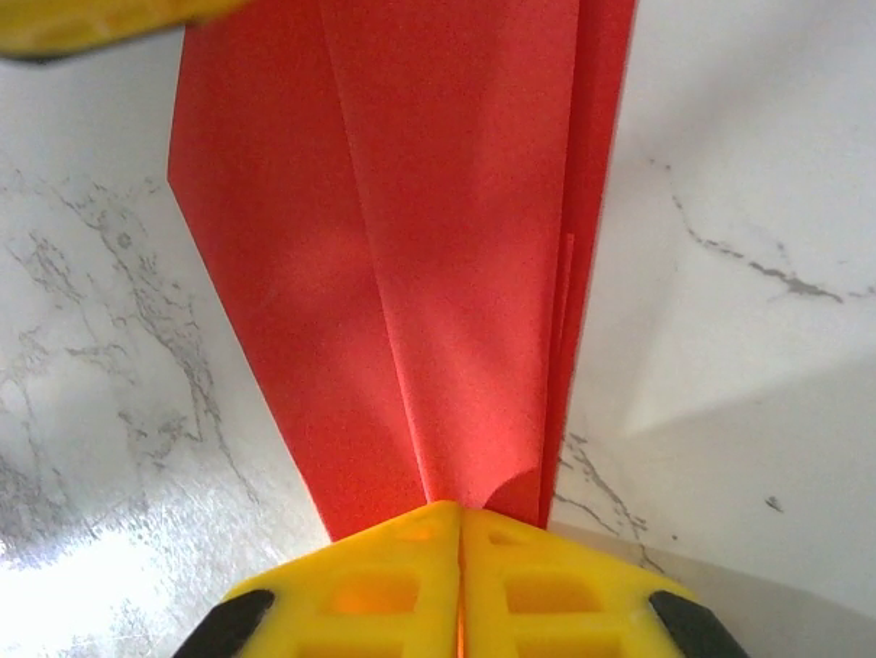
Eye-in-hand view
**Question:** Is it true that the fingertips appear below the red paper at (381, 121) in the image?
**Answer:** yes

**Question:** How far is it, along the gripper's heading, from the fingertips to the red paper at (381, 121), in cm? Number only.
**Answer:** 2.9

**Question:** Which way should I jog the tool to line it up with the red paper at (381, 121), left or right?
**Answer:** left

